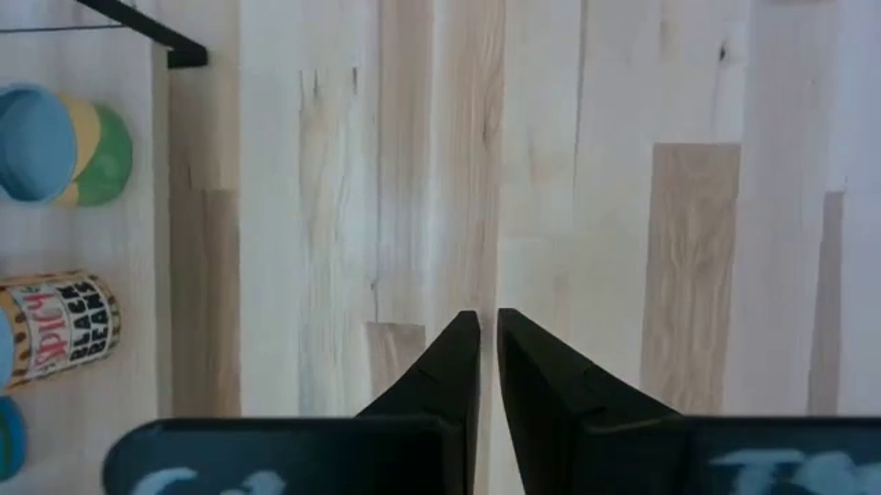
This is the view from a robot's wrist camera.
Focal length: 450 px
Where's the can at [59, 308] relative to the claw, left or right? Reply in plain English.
Left, no doubt.
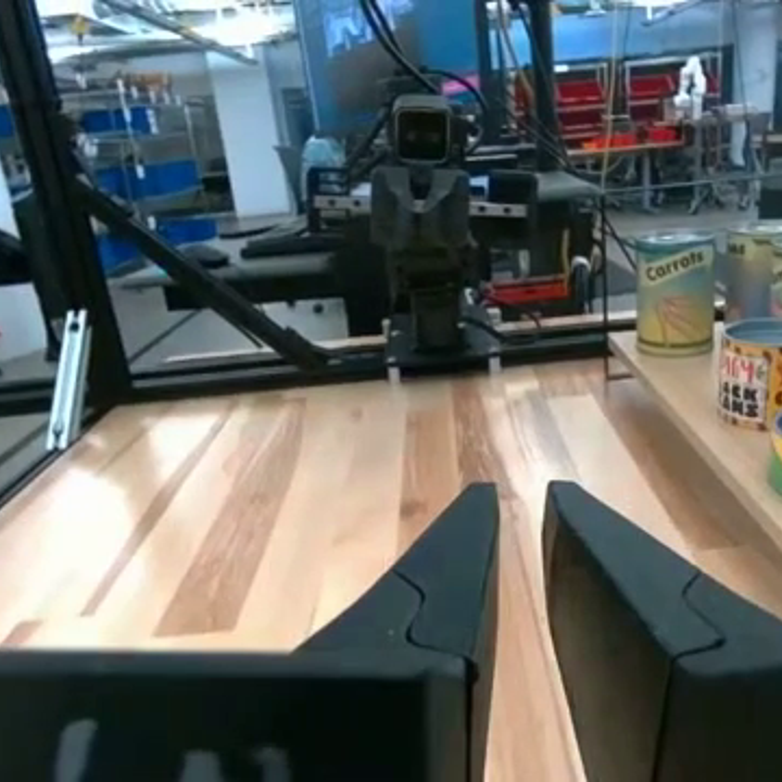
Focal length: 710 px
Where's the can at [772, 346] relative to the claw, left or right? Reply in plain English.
Right, no doubt.
